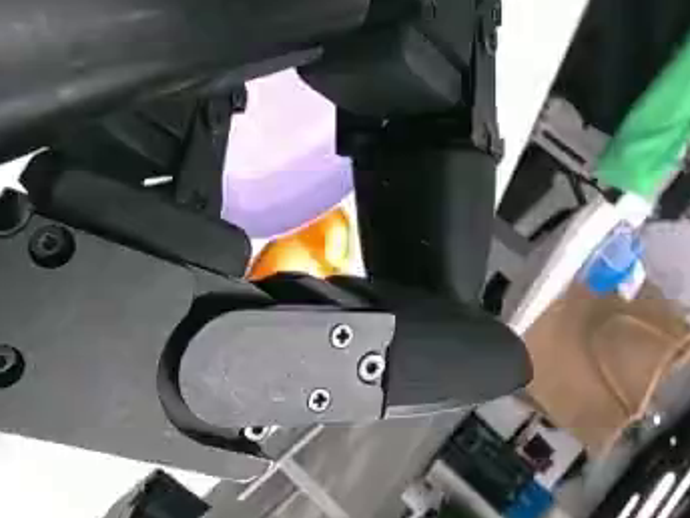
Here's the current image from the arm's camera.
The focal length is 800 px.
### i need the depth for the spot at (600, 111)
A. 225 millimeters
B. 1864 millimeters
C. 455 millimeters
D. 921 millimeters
D

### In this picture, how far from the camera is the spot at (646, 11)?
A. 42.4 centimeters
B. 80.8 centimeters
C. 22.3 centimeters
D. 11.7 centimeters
B

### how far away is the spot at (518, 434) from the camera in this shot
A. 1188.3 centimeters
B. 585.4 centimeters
B

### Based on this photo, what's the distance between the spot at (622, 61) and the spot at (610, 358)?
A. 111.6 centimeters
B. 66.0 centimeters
B

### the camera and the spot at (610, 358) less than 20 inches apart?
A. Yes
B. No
B

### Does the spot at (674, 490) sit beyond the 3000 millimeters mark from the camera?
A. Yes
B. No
A

